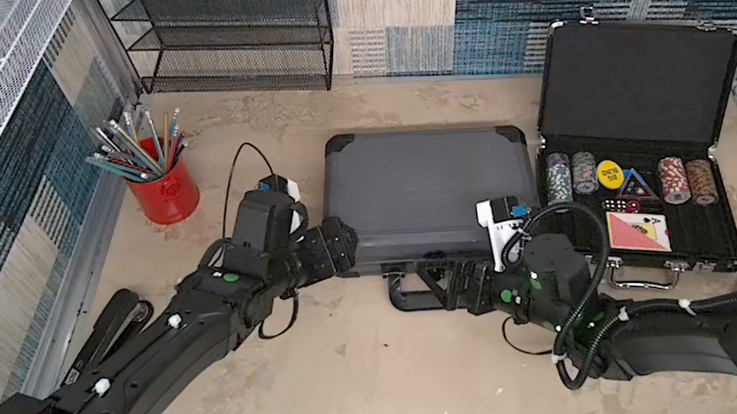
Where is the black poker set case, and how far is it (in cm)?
(639, 113), 105.9 cm
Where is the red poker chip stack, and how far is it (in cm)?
(673, 176), 102.5 cm
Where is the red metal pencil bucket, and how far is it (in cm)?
(170, 198), 97.8 cm
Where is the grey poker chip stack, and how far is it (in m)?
(583, 164), 1.050 m
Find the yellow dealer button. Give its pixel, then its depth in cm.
(610, 174), 105.3 cm
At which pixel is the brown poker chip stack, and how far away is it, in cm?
(700, 172), 103.8 cm
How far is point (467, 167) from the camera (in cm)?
95.1
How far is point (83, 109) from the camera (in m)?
1.101
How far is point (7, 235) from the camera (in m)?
0.887
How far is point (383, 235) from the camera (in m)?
0.904
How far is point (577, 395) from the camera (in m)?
0.856
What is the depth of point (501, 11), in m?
1.158
